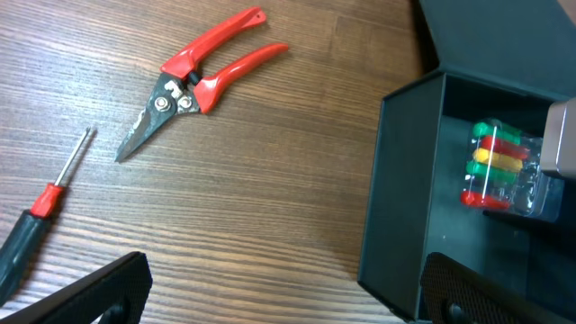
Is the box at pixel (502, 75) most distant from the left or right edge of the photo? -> Left.
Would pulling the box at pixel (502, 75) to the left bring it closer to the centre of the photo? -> Yes.
